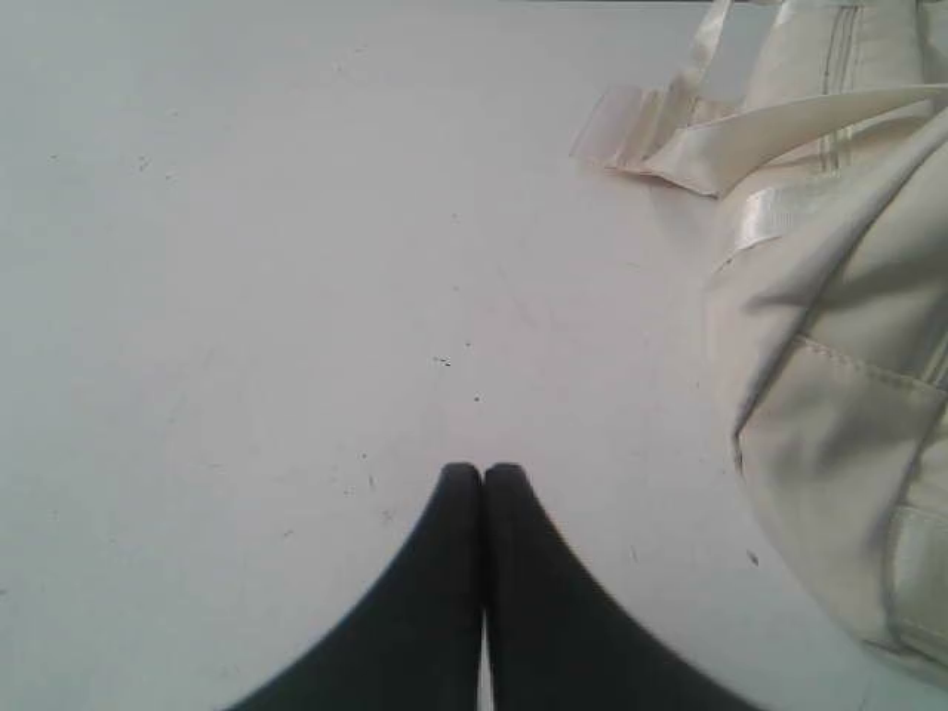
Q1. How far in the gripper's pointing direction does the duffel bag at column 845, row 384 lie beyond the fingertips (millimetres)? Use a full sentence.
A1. The forward distance from the fingertips along the tool axis to the duffel bag at column 845, row 384 is 105 millimetres.

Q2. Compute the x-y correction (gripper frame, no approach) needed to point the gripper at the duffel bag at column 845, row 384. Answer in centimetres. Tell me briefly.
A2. Move 11.3 centimetres to the right and 2.6 centimetres down.

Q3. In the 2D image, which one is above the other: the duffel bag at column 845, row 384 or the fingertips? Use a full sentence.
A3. The duffel bag at column 845, row 384 appears above the fingertips in the 2D image.

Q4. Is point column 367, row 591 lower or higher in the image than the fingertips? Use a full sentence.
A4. Point column 367, row 591 is lower in the image.

